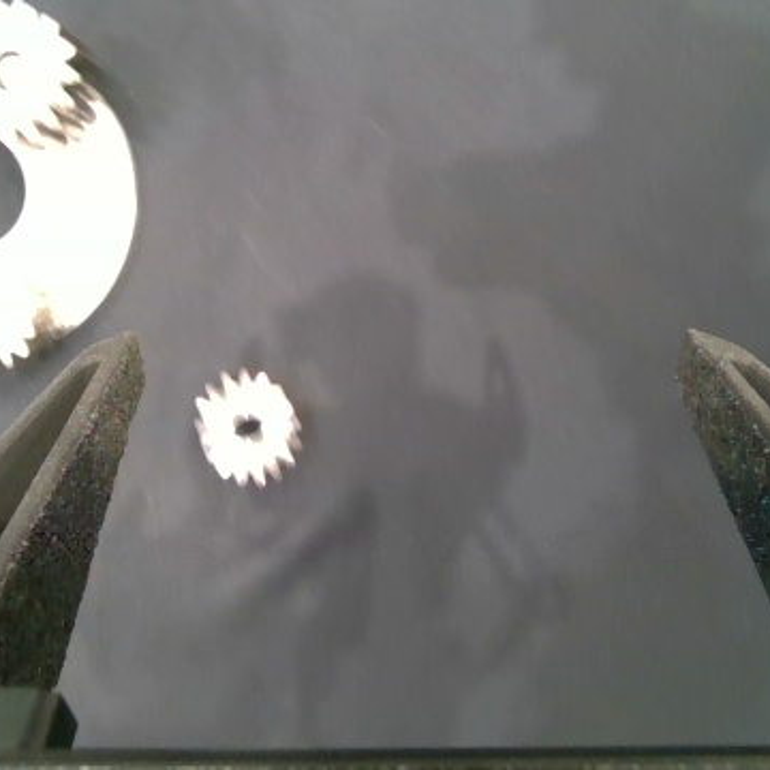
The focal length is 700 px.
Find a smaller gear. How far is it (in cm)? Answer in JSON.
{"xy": [247, 420], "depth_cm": 29.3}
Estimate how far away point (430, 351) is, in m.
0.307
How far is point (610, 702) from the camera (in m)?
0.327
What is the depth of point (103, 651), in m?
0.332
